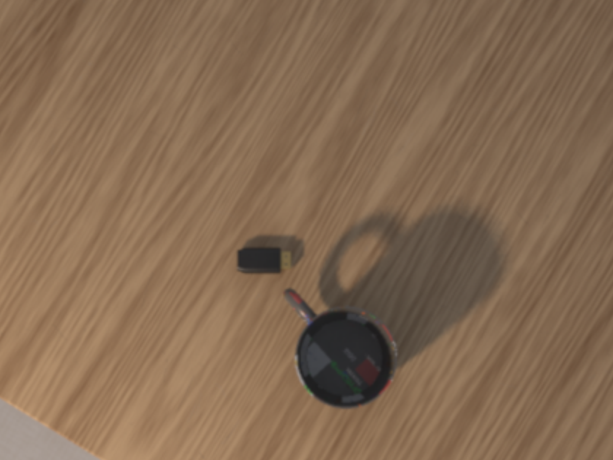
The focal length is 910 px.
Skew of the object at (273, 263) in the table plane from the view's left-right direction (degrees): 0 degrees
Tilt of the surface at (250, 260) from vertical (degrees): 89 degrees
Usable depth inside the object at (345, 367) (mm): 61 mm
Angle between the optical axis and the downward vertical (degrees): 8 degrees
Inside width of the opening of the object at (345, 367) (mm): 72 mm
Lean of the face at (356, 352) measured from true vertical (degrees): 90 degrees
